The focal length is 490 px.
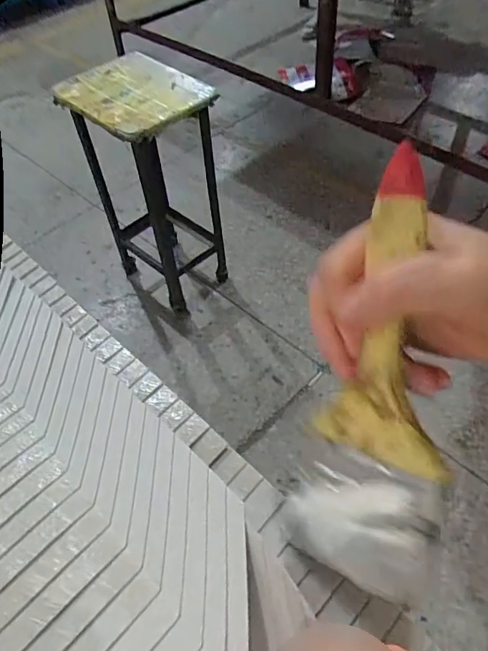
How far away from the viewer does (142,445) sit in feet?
0.97

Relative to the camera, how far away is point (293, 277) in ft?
4.78

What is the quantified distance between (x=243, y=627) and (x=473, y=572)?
89.7 centimetres

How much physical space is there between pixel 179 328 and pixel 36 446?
1.04 m

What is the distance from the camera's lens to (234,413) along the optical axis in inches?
45.87

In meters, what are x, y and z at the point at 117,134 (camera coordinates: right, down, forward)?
(-0.240, -0.364, 0.933)

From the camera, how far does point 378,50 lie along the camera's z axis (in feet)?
7.61

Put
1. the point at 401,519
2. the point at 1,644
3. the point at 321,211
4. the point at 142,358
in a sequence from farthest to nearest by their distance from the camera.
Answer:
the point at 321,211 → the point at 142,358 → the point at 1,644 → the point at 401,519

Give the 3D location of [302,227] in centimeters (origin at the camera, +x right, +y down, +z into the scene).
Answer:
(19.0, -31.9, 160.3)

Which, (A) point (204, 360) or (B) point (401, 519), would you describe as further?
(A) point (204, 360)

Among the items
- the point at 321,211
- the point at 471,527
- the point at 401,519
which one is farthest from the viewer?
the point at 321,211

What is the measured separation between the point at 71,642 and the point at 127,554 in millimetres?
44

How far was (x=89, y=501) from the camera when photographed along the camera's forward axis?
278mm

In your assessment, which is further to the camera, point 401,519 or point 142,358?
point 142,358

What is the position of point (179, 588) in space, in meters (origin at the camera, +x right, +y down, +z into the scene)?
(-0.032, 0.129, 0.240)

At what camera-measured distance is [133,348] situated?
4.253 feet

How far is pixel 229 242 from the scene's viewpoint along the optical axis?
1566 millimetres

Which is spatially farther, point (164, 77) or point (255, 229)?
point (255, 229)

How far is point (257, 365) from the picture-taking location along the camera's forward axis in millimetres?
1263

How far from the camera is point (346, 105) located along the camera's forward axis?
217.7cm

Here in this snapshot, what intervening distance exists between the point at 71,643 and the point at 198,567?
0.07 m

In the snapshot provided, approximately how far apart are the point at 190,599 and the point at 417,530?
0.368 ft

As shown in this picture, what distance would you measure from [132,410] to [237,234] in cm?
134.1
